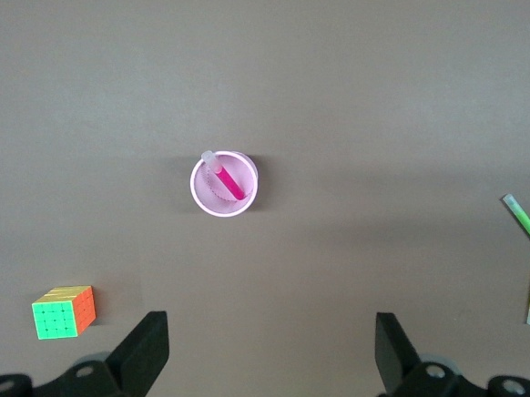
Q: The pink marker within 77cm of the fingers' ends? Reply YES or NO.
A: YES
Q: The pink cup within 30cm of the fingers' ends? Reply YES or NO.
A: NO
